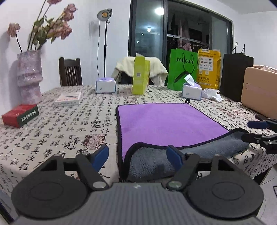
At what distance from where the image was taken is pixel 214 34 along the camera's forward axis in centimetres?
203.4

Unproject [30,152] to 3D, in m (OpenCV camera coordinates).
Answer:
(-0.211, 0.073, 0.181)

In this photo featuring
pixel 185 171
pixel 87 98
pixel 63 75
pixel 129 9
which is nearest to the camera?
pixel 185 171

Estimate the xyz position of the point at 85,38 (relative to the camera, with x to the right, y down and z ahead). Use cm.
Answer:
(-71.0, -104.6, 143.0)

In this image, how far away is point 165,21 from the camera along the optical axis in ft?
6.197

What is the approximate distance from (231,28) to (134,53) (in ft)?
8.167

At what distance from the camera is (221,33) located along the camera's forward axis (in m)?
2.030

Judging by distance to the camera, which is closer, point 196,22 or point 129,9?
point 129,9

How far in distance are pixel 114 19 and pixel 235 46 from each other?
8.701ft

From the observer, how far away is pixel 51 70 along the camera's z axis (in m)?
0.742

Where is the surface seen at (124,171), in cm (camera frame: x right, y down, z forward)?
(-1.7, 7.2, 15.1)

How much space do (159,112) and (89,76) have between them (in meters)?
1.603

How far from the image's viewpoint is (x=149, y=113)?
38.4cm

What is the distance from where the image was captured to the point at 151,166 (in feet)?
0.530

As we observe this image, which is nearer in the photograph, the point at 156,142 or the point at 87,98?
the point at 156,142

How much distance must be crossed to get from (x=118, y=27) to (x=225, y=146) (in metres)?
2.243

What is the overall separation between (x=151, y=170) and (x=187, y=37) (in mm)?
3760

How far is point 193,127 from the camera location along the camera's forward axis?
309 millimetres

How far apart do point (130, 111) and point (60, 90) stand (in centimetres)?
59.2

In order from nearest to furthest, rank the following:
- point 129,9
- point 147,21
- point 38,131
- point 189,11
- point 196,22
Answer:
point 38,131
point 129,9
point 147,21
point 189,11
point 196,22

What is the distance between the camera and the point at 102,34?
1.626m

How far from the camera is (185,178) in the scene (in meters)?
0.064

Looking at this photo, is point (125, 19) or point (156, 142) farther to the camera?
point (125, 19)
